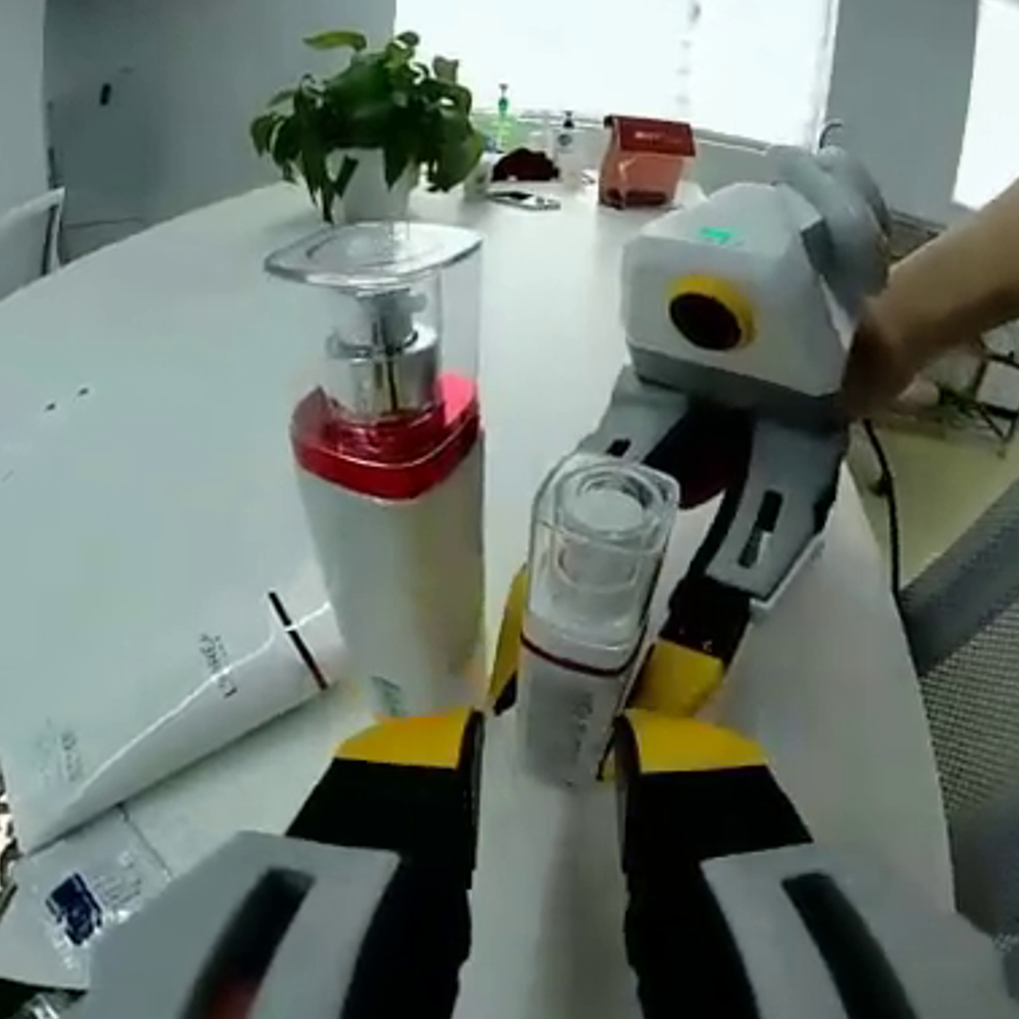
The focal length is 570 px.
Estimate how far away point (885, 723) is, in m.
0.196
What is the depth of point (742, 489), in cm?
18.1
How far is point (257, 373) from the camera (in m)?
0.402
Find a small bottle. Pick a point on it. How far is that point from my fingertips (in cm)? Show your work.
Where the fingertips would meet: at (541, 677), depth ≈ 12.4 cm
Small bottle: at (589, 615), depth ≈ 12.1 cm
Forward = object depth - fingertip depth = 12.1 - 12.4 = -0.3 cm
Right of the fingertips ≈ 1.0 cm
Down from the fingertips ≈ -1.6 cm
Distance = sqrt(forward^2 + right^2 + down^2) = sqrt((-0.3)^2 + 1.0^2 + (-1.6)^2) = 1.9 cm
